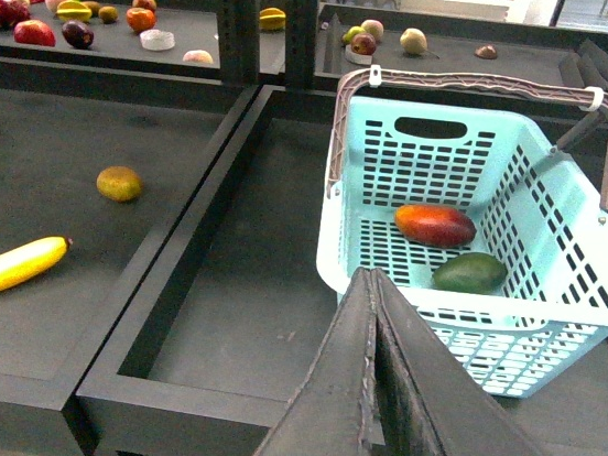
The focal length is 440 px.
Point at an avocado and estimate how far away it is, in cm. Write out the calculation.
Pixel: (469, 271)
Opposite edges: (436, 269), (506, 276)
Size in pixels = sqrt((506 - 436)^2 + (276 - 269)^2) = 70 px
Real size: about 9.2 cm
Depth = focal length * real size / size in pixels = 440 * 9.2 / 70 = 57.8 cm
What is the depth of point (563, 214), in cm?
48.7
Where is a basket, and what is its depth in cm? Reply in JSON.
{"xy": [585, 280], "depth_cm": 42.9}
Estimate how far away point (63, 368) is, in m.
0.402
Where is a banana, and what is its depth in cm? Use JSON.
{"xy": [13, 264], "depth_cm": 54.5}
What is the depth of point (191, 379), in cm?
47.2
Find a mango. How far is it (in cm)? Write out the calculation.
Pixel: (436, 225)
Opposite edges: (396, 223), (475, 228)
Size in pixels = sqrt((475 - 396)^2 + (228 - 223)^2) = 79 px
Real size: about 11.6 cm
Depth = focal length * real size / size in pixels = 440 * 11.6 / 79 = 64.6 cm
